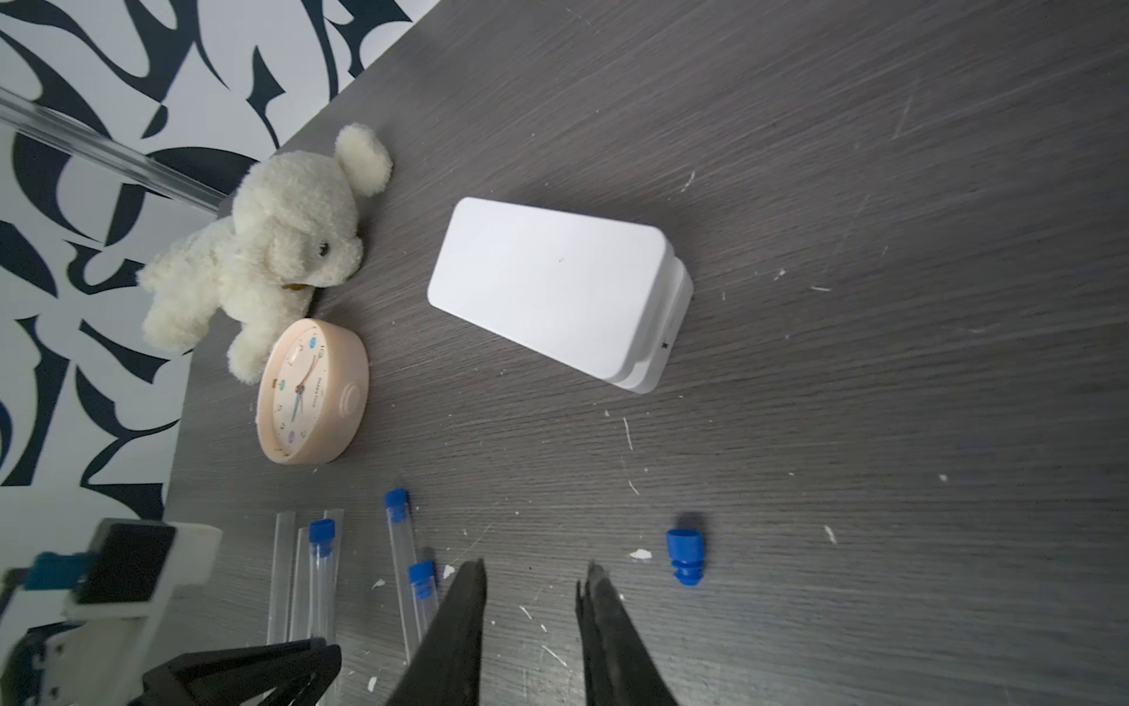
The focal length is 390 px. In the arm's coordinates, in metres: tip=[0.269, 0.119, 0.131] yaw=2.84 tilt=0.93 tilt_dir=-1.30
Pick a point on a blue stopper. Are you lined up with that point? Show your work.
Blue stopper: at (684, 540)
Where the gripper would land if lowered vertically: (688, 533)
Gap right in the picture ≈ -0.002 m
Gap up in the picture ≈ -0.003 m
Picture right, in the arm's axes = (cos(yaw), sin(yaw)) = (cos(2.84), sin(2.84)) = (-0.955, 0.297)
Picture up, in the arm's axes = (-sin(yaw), cos(yaw)) = (-0.297, -0.955)
Move = gap right × picture right + gap up × picture up = -0.002 × (-0.955, 0.297) + (-0.003) × (-0.297, -0.955) = (0.003, 0.002) m
New position = tip + move = (0.269, 0.119) + (0.003, 0.002) = (0.272, 0.121) m
Length of the move = √(0.003² + 0.002²) = 0.004 m
Lined up (within 0.02 m)? 0.004 < 0.02, so yes
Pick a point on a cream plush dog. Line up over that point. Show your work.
Cream plush dog: at (253, 266)
Where the gripper would land if lowered vertically: (688, 533)
Gap right in the picture ≈ -0.300 m
Gap up in the picture ≈ 0.174 m
Picture right, in the arm's axes = (cos(yaw), sin(yaw)) = (cos(2.84), sin(2.84)) = (-0.955, 0.297)
Picture up, in the arm's axes = (-sin(yaw), cos(yaw)) = (-0.297, -0.955)
Move = gap right × picture right + gap up × picture up = -0.300 × (-0.955, 0.297) + 0.174 × (-0.297, -0.955) = (0.235, -0.255) m
New position = tip + move = (0.269, 0.119) + (0.235, -0.255) = (0.504, -0.136) m
Length of the move = √(0.235² + (-0.255)²) = 0.347 m
Lined up before moving (within 0.02 m)? 0.347 ≥ 0.02, so no
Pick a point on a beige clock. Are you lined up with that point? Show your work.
Beige clock: at (315, 376)
Where the gripper would land if lowered vertically: (688, 533)
Gap right in the picture ≈ -0.294 m
Gap up in the picture ≈ 0.099 m
Picture right, in the arm's axes = (cos(yaw), sin(yaw)) = (cos(2.84), sin(2.84)) = (-0.955, 0.297)
Picture up, in the arm's axes = (-sin(yaw), cos(yaw)) = (-0.297, -0.955)
Move = gap right × picture right + gap up × picture up = -0.294 × (-0.955, 0.297) + 0.099 × (-0.297, -0.955) = (0.251, -0.182) m
New position = tip + move = (0.269, 0.119) + (0.251, -0.182) = (0.520, -0.063) m
Length of the move = √(0.251² + (-0.182)²) = 0.310 m
Lined up (within 0.02 m)? 0.310 ≥ 0.02, so no
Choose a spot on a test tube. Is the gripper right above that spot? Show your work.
Test tube: at (397, 498)
Where the gripper would land if lowered vertically: (688, 533)
Gap right in the picture ≈ -0.214 m
Gap up in the picture ≈ 0.007 m
Picture right, in the arm's axes = (cos(yaw), sin(yaw)) = (cos(2.84), sin(2.84)) = (-0.955, 0.297)
Picture up, in the arm's axes = (-sin(yaw), cos(yaw)) = (-0.297, -0.955)
Move = gap right × picture right + gap up × picture up = -0.214 × (-0.955, 0.297) + 0.007 × (-0.297, -0.955) = (0.202, -0.070) m
New position = tip + move = (0.269, 0.119) + (0.202, -0.070) = (0.471, 0.049) m
Length of the move = √(0.202² + (-0.070)²) = 0.214 m
Lined up (within 0.02 m)? 0.214 ≥ 0.02, so no
